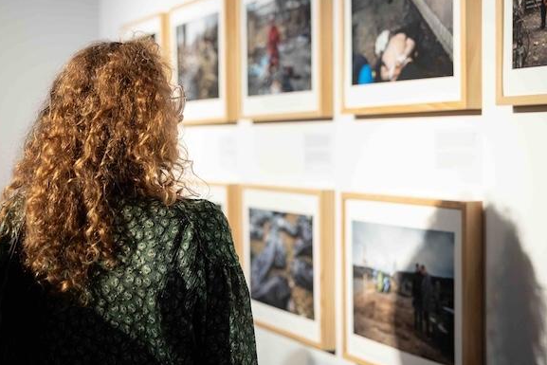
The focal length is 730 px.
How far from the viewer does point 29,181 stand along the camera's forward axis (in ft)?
7.04

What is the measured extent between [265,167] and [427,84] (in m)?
1.25

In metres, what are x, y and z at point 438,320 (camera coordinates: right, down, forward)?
(0.55, 0.46, 2.45)

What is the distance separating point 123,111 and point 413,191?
1.10 metres

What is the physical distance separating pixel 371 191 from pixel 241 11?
4.26 feet

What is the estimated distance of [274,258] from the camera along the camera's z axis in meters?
3.44

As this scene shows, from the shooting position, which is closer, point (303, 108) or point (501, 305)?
point (501, 305)

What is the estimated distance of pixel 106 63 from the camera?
6.86ft

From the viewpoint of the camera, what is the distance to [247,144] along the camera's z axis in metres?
3.71

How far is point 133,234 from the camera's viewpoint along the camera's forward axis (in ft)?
6.59

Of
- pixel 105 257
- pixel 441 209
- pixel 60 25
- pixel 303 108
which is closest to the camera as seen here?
pixel 105 257

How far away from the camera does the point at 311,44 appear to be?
307 centimetres

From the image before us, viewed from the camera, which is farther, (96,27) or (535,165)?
(96,27)

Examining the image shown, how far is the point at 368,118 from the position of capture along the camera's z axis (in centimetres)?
283

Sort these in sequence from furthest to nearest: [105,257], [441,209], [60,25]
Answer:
1. [60,25]
2. [441,209]
3. [105,257]

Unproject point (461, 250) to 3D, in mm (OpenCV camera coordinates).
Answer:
(599, 217, 2334)

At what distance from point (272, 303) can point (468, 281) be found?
134 centimetres

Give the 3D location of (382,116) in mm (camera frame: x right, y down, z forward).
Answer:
(411, -250, 2751)

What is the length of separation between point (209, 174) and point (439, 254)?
1.91 meters

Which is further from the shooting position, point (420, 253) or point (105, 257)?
point (420, 253)

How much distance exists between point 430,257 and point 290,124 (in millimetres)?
1117

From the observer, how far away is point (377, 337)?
2753mm

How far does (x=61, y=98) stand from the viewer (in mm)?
2105
